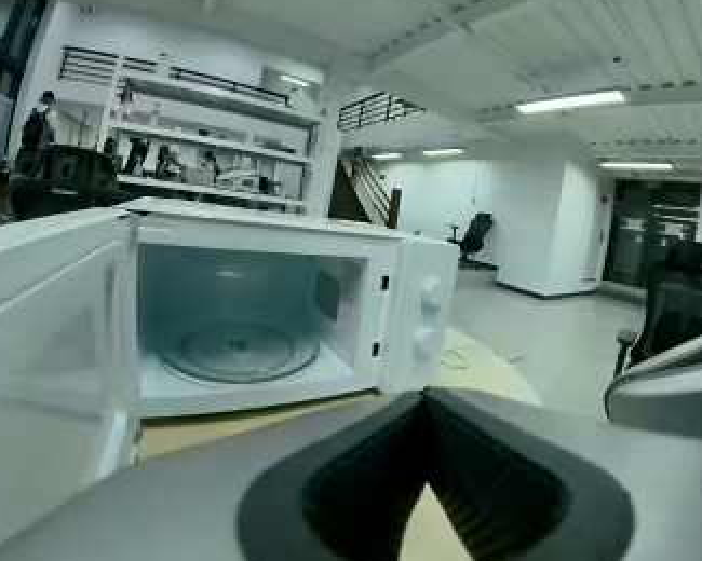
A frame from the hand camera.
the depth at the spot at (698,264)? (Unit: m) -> Close to 1.13m.
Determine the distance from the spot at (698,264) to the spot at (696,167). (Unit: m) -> Roughly 4.82m.
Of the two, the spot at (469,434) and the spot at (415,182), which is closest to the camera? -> the spot at (469,434)
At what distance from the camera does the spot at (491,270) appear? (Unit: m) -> Around 5.54m.
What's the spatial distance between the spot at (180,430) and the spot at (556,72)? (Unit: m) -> They're about 4.24m apart.
